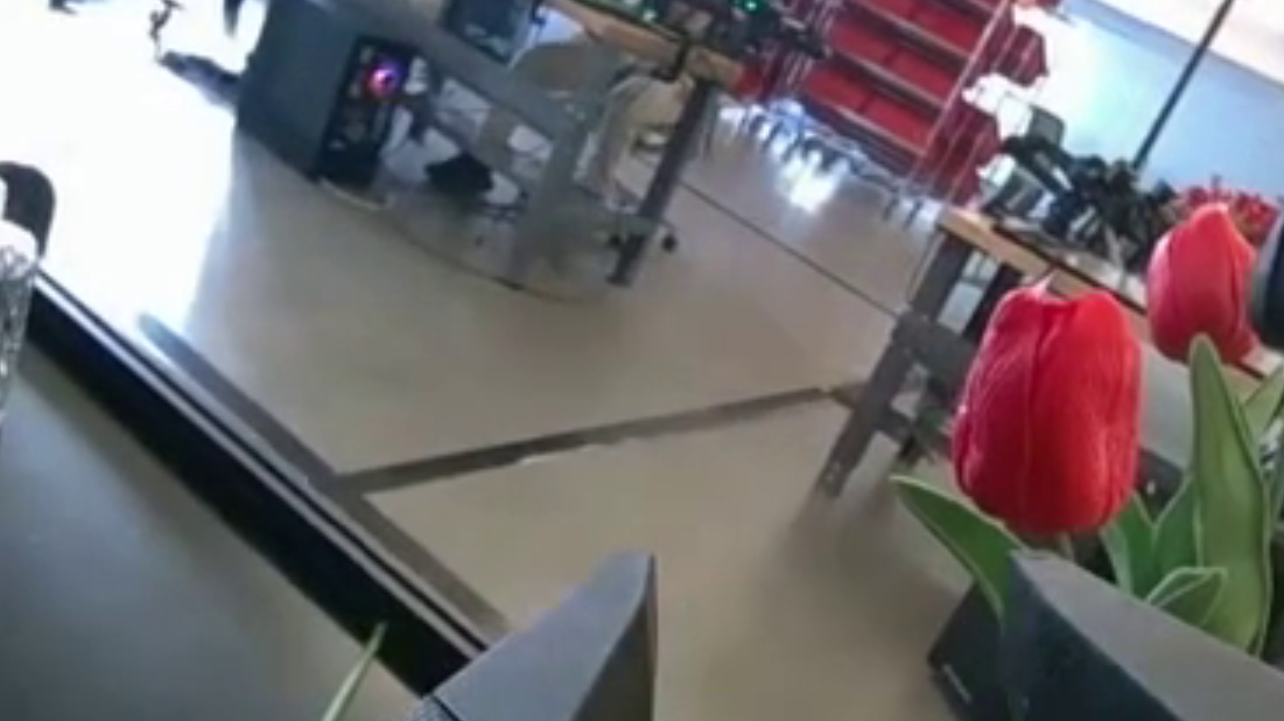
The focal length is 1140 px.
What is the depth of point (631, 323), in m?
3.488
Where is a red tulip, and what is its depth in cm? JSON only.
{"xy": [1054, 407], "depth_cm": 19.1}
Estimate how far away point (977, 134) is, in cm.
480.1
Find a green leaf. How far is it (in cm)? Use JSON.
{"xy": [977, 547], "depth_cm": 21.3}
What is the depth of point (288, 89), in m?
3.425
